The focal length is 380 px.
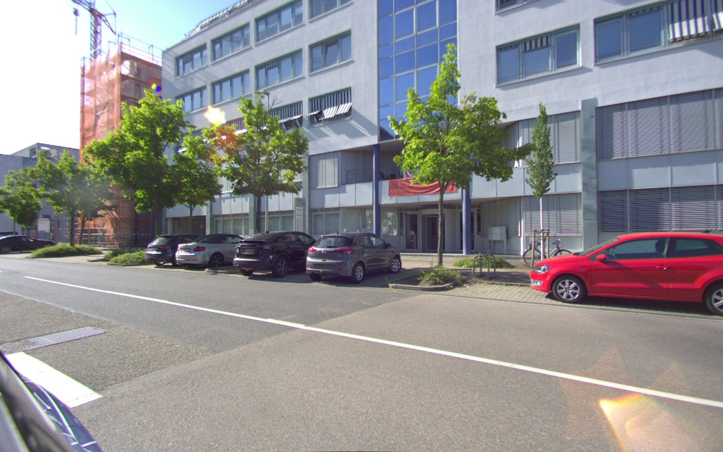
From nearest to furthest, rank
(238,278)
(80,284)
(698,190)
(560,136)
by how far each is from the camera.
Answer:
(80,284)
(238,278)
(698,190)
(560,136)

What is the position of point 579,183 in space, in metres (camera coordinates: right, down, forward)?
(9.71, -1.75, 16.33)

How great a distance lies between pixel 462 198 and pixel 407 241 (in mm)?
6826

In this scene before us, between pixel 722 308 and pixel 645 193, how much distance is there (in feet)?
34.4

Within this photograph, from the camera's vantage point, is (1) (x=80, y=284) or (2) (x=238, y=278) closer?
(1) (x=80, y=284)

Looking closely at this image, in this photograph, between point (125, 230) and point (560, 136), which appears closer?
point (560, 136)

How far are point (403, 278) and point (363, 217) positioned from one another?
513 inches

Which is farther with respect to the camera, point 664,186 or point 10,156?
point 10,156

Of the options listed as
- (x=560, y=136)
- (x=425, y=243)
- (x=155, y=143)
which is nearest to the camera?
(x=560, y=136)

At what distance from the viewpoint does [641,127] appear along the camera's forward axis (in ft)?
49.8

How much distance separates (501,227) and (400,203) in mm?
5485

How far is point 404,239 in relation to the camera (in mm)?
24299

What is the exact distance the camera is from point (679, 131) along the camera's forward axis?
1446 cm

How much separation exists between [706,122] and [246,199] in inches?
1026

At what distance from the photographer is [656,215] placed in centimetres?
1496

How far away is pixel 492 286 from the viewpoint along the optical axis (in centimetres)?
1022

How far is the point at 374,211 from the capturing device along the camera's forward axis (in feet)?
80.5

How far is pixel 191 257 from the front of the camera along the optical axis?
14.9 m

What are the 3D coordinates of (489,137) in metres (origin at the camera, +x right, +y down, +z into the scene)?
(3.66, -2.32, 10.31)

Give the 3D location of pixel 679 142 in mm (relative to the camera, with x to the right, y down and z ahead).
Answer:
(12456, -3066, 14454)

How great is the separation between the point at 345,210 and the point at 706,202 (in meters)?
17.1

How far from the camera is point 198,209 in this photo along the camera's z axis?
1263 inches

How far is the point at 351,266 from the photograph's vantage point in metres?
10.7
